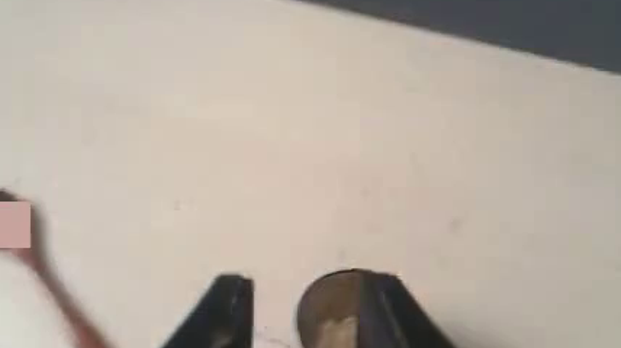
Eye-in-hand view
Moving straight along its axis, the tool tip reaches the level of the spoon at column 54, row 286 after 32.9cm.
In the photo, the cup at column 327, row 324 is found to the right of the gripper.
The forward distance from the fingertips along the gripper's axis to the cup at column 327, row 324 is 25.6cm.
With the gripper as reference, the spoon at column 54, row 286 sits to the left.
